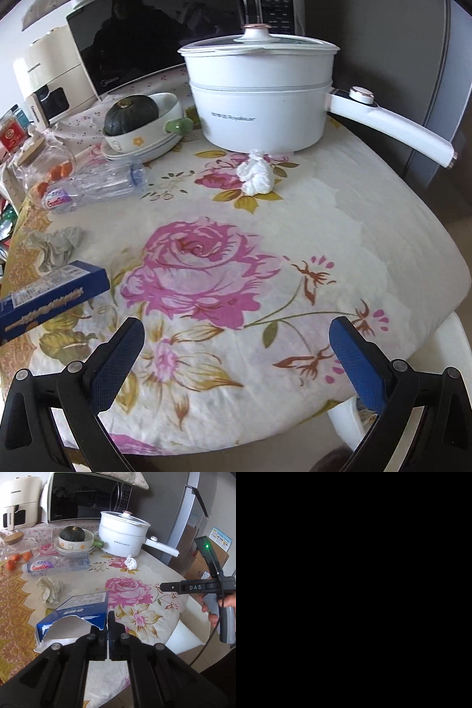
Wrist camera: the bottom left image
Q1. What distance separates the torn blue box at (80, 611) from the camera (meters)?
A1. Around 0.125 meters.

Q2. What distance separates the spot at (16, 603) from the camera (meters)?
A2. Around 0.202 meters.

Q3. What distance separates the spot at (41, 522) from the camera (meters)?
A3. Around 0.404 meters.

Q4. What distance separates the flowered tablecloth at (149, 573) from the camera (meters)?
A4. Around 0.452 meters.

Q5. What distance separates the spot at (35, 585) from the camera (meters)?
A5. Around 0.264 meters.

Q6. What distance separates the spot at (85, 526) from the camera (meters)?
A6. Around 0.514 meters.

